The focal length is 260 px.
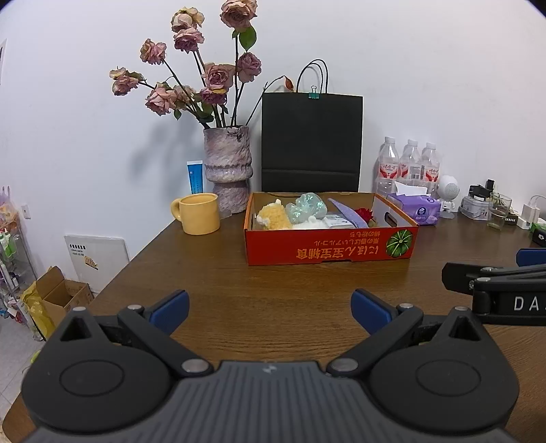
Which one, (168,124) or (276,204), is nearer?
(276,204)

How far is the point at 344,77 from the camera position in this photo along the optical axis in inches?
24.55

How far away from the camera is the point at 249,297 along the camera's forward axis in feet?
1.21

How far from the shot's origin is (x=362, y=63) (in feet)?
1.96

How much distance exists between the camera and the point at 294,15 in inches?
21.82

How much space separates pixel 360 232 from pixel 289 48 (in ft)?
1.87

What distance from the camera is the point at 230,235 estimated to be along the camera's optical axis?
1.889 feet

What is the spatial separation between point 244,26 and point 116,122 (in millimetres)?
614

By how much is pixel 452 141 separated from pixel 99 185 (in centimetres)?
129.8

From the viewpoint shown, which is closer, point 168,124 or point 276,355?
point 276,355

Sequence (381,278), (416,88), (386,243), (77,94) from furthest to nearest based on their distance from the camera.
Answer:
1. (77,94)
2. (416,88)
3. (386,243)
4. (381,278)

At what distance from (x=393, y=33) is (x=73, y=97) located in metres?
1.19

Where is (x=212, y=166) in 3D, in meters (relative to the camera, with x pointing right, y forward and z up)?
(-0.153, 0.644, 0.166)

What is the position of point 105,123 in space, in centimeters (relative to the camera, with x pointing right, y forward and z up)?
(-60.8, 73.8, 39.1)

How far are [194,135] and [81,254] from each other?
82.3 cm

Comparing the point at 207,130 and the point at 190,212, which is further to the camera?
the point at 207,130

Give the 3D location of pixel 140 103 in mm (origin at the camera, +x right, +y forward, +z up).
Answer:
(-442, 704, 427)

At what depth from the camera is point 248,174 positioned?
0.68m

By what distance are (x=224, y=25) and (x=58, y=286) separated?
4.616ft

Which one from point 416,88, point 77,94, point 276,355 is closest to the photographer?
point 276,355

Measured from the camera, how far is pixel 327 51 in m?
0.60

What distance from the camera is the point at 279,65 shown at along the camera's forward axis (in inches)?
24.78

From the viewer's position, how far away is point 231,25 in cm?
37.3
